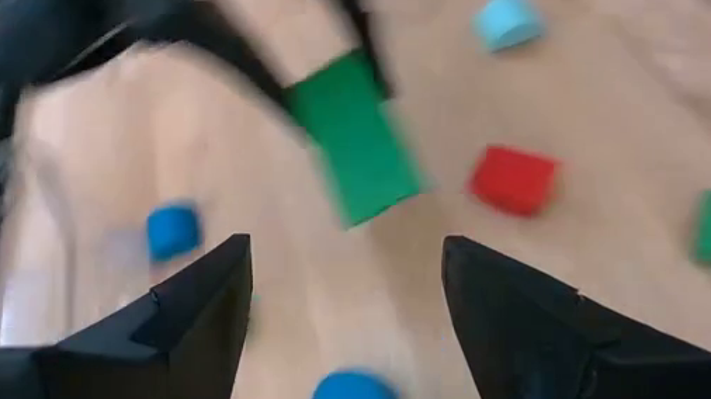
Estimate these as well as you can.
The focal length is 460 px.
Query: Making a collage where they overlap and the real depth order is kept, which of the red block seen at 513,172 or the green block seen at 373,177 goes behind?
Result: the red block
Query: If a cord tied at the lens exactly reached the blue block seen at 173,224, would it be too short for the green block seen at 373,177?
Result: no
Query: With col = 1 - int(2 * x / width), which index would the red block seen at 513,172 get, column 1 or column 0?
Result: column 0
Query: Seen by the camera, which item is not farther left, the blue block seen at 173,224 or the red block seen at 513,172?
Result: the red block
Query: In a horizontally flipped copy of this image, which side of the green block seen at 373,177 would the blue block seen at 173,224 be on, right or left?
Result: right
